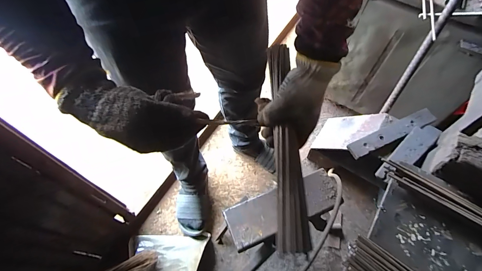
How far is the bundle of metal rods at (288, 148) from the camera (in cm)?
39.6
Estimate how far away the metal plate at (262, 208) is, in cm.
64.8
